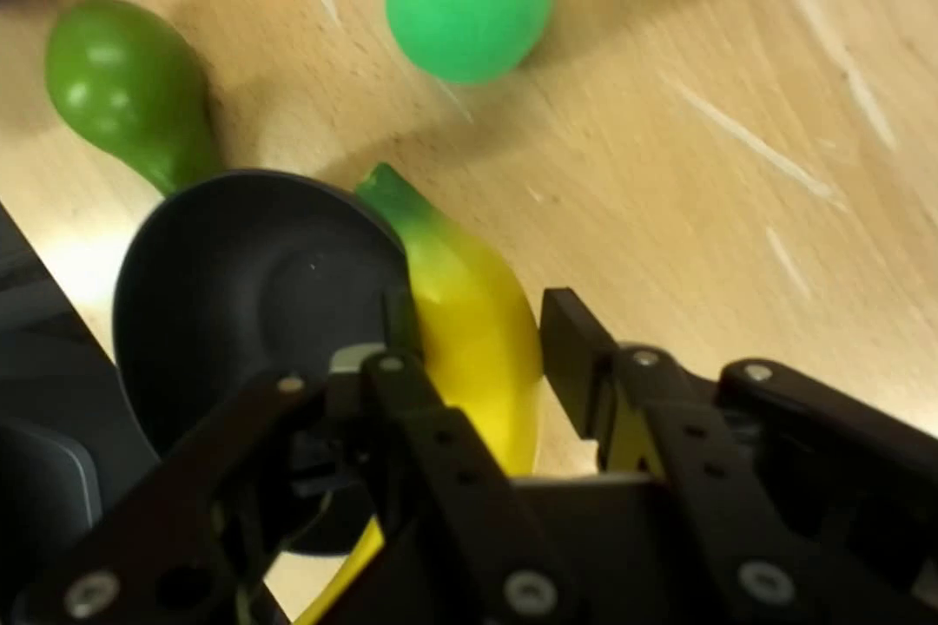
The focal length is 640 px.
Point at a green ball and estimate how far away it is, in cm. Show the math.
Location: (465, 40)
Edge pixels: (397, 41), (537, 41)
Size in pixels = 537 - 397 = 140 px
Real size ≈ 5.3 cm
Depth = focal length * real size / size in pixels = 640 * 5.3 / 140 = 24.2 cm
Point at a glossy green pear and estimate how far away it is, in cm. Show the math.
Location: (126, 83)
Edge pixels: (100, 148), (180, 36)
Size in pixels = sqrt((180 - 100)^2 + (148 - 36)^2) = 138 px
Real size ≈ 6.4 cm
Depth = focal length * real size / size in pixels = 640 * 6.4 / 138 = 29.7 cm
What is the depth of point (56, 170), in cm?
39.7
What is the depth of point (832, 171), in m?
0.232
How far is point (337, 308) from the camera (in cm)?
32.2
